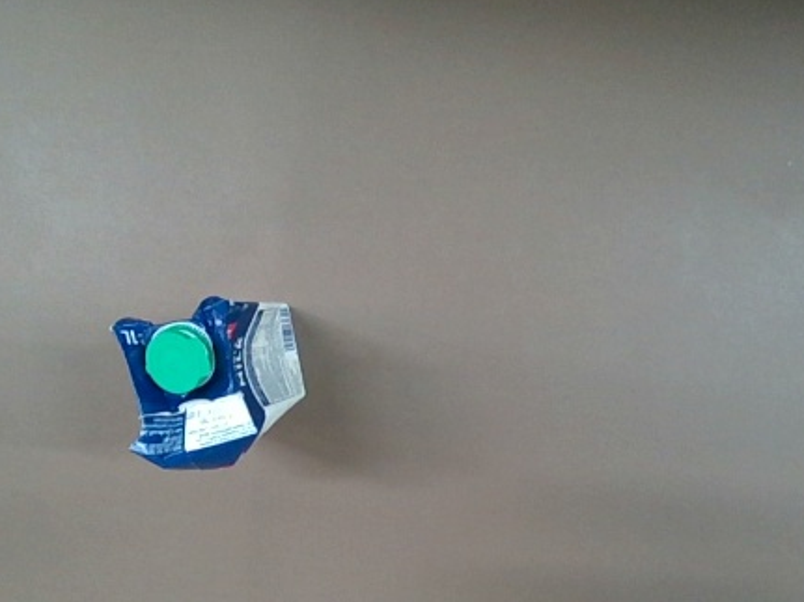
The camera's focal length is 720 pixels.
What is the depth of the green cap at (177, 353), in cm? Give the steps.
Physical size: about 3.2 cm
Edge pixels: (164, 327), (195, 389)
Size in pixels = sqrt((195 - 164)^2 + (389 - 327)^2) = 69 px
Depth = focal length * physical size / size in pixels = 720 * 3.2 / 69 = 33.4 cm
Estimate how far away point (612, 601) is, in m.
0.554
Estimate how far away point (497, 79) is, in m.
0.512
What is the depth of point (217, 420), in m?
0.348
